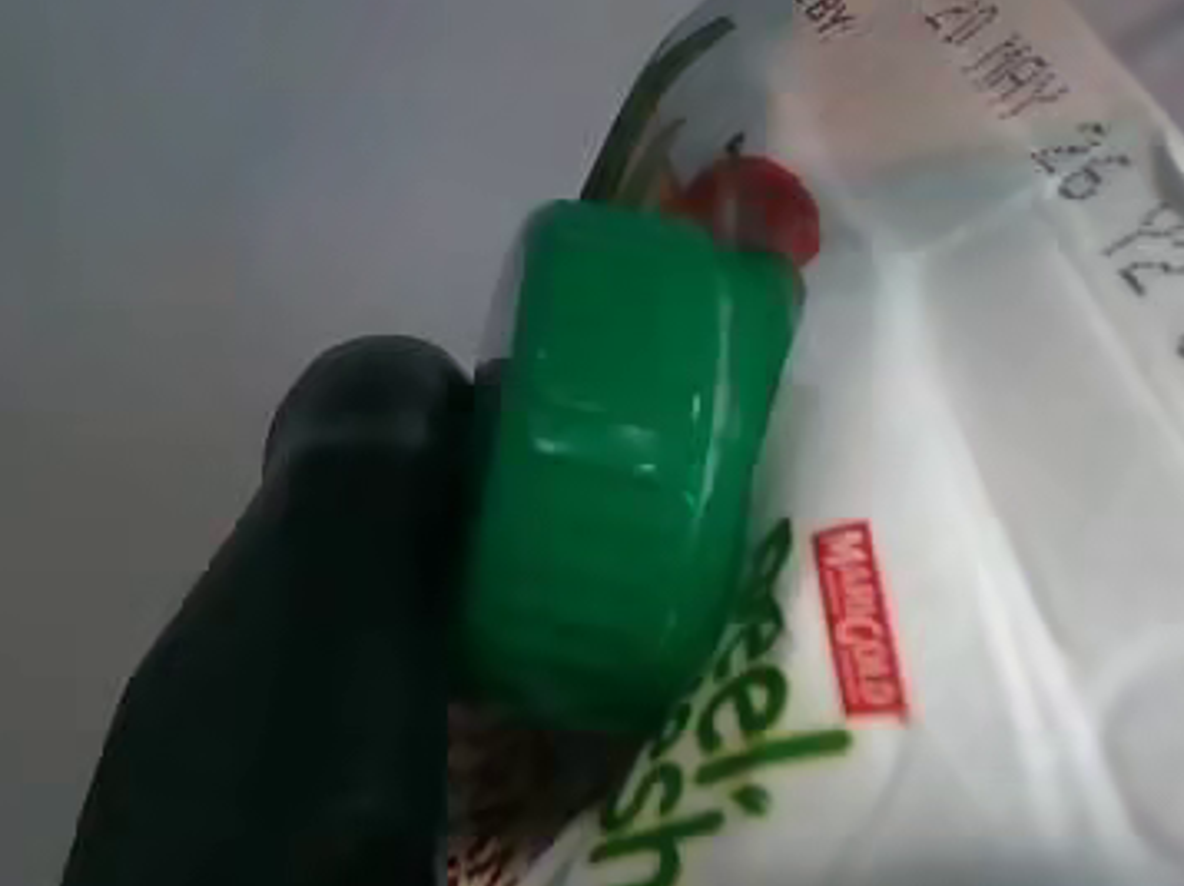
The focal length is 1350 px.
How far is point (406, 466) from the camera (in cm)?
7.0
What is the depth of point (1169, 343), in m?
0.07
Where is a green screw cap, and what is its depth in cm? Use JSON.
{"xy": [651, 326], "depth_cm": 6.6}
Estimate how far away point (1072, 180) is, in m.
0.07
